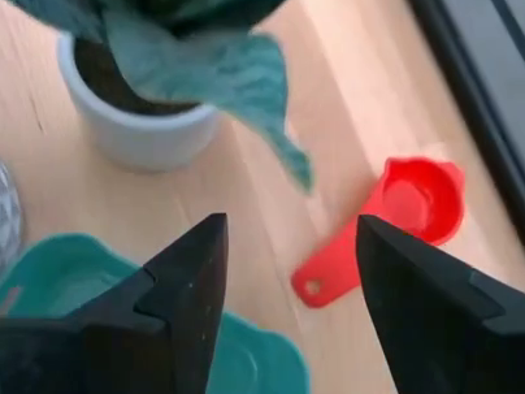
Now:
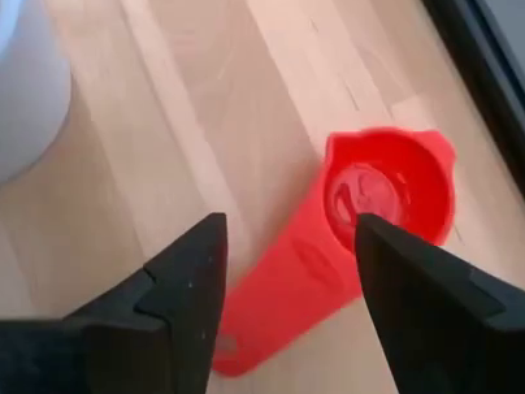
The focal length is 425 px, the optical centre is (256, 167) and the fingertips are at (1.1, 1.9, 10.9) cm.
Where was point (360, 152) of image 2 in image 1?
[405, 172]
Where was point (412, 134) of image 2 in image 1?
[438, 163]
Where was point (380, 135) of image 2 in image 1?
[418, 162]
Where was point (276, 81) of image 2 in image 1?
[349, 124]
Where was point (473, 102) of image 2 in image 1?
[478, 151]
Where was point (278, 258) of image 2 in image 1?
[347, 236]
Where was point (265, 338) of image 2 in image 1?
[340, 282]
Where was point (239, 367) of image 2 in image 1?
[320, 301]
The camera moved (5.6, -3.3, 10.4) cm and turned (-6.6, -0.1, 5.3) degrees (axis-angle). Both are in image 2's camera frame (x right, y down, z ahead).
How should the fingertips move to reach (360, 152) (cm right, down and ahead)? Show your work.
Match in image 1: (405, 172)
Lens distortion: small
Corrected for the turn = (405, 172) rotated by (6.6, 0.1, -5.3) degrees = (404, 109)
Parallax in x = 404 - 360 = 44 px
Pixels from centre = 404 - 256 = 148 px
Depth = (focal length * move right - pixels from centre * move ahead) / parallax = (425 * 5.6 - 148 * 10.4) / 44 = (2380 - 1539.2) / 44 = 840.8 / 44 = 19.1 cm
Right of the camera = (x - centre x) * depth / focal length = (360 - 256) * 19.1 / 425 = 4.7 cm
Down from the camera = (y - centre y) * depth / focal length = (152 - 167) * 19.1 / 425 = -0.7 cm
From the fingertips = (right, down, depth) - fingertips = (4.7, -0.7, 19.1) - (1.1, 1.9, 10.9) = (3.6, -2.6, 8.2) cm
Between the fingers? no
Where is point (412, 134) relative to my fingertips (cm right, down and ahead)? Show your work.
Match in image 1: (438, 163)
Lens distortion: small
Corrected for the turn = (438, 163) rotated by (6.6, 0.1, -5.3) degrees = (437, 97)
Parallax in y = 97 - 134 = -37 px
Pixels from centre = 97 - 167 = -70 px
Depth = (focal length * move down - pixels from centre * move ahead) / parallax = (425 * (-3.3) - (-70) * 10.4) / (-37) = (-1402.5 - (-728)) / (-37) = -674.5 / (-37) = 18.2 cm
Right of the camera = (x - centre x) * depth / focal length = (412 - 256) * 18.2 / 425 = 6.7 cm
Down from the camera = (y - centre y) * depth / focal length = (134 - 167) * 18.2 / 425 = -1.4 cm
From the fingertips = (right, down, depth) - fingertips = (6.7, -1.4, 18.2) - (1.1, 1.9, 10.9) = (5.6, -3.3, 7.3) cm
Between the fingers? no
